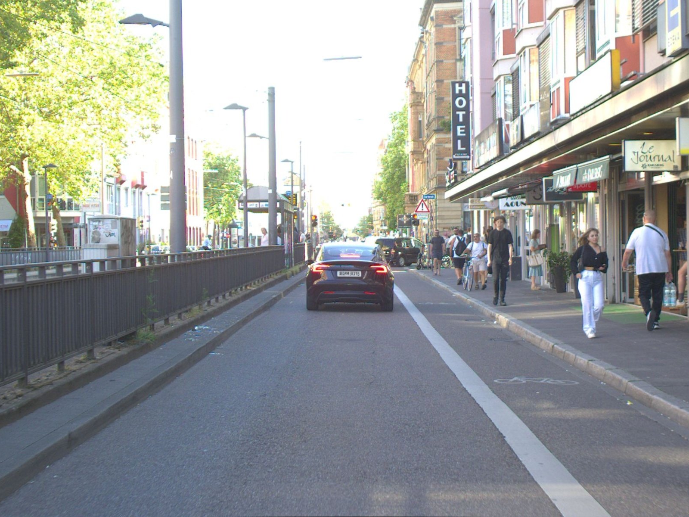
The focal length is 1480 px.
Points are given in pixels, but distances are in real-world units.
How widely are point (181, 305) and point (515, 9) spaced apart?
29.4 meters

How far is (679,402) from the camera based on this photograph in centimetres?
1409

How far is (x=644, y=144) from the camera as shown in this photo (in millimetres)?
25990

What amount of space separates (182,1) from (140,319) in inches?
331

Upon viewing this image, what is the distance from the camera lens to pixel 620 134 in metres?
24.7

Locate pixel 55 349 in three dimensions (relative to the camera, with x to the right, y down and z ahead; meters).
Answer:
(-2.37, 0.74, 12.10)

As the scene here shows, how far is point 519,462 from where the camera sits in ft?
34.4

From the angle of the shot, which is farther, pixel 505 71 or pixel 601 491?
pixel 505 71

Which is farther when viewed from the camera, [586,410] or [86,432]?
[586,410]

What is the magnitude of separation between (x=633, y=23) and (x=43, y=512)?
21.5 meters

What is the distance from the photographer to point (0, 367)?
10.4 metres

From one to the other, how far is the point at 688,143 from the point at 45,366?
1481 cm

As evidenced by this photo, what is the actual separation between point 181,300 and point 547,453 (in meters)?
9.75

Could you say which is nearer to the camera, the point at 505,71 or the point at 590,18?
the point at 590,18

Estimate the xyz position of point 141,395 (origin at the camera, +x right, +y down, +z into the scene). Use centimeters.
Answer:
(-186, 124, 1350)

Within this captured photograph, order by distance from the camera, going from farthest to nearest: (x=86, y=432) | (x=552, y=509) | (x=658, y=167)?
(x=658, y=167) → (x=86, y=432) → (x=552, y=509)

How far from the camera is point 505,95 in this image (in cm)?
5295

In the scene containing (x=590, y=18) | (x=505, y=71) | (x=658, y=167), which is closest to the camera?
(x=658, y=167)

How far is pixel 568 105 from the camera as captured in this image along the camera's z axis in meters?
34.8

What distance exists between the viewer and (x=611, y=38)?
2849cm

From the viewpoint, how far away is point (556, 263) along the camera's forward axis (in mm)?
40985

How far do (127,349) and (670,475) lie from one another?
7193 mm

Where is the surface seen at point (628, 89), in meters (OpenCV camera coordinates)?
(4.41, -2.60, 22.83)
